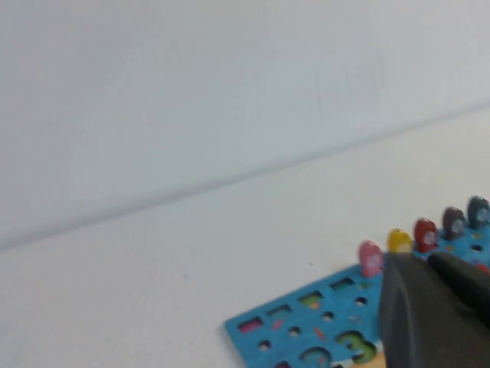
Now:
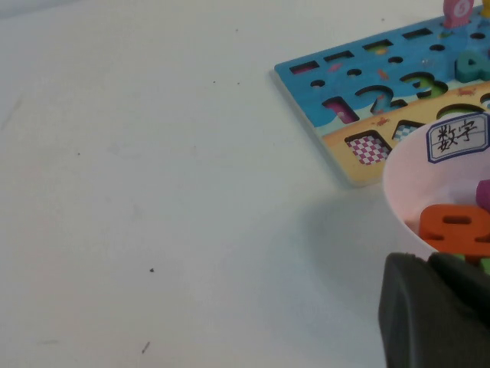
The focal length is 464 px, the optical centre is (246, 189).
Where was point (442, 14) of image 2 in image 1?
[359, 262]
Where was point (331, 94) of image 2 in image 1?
[278, 358]
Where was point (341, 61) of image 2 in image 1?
[282, 316]
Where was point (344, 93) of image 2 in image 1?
[289, 356]
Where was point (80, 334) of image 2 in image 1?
out of view
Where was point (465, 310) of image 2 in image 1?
on the gripper
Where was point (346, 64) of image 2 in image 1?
[286, 321]
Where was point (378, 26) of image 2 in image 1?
[308, 273]
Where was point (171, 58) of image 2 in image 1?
[124, 314]
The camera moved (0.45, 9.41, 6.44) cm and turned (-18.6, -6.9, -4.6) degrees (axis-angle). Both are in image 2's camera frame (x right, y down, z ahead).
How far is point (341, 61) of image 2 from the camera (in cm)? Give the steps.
Match in image 1: (282, 316)
Lens distortion: small
Corrected for the turn = (282, 316) rotated by (18.6, 6.9, 4.6) degrees = (333, 168)
Shift in y = 168 - 61 = 107 px
Pixels from centre = 168 - 189 = -21 px
Depth = (focal length * move down - pixels from centre * move ahead) / shift = (464 * 9.41 - (-21) * 6.44) / 107 = (4366.24 - (-135.24)) / 107 = 4501.48 / 107 = 42.1 cm
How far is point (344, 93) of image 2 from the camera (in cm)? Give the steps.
Match in image 1: (289, 356)
Lens distortion: small
Corrected for the turn = (289, 356) rotated by (18.6, 6.9, 4.6) degrees = (335, 205)
Shift in y = 205 - 93 = 112 px
Pixels from centre = 205 - 189 = 16 px
Depth = (focal length * move down - pixels from centre * move ahead) / shift = (464 * 9.41 - 16 * 6.44) / 112 = (4366.24 - 103.04) / 112 = 4263.2 / 112 = 38.1 cm
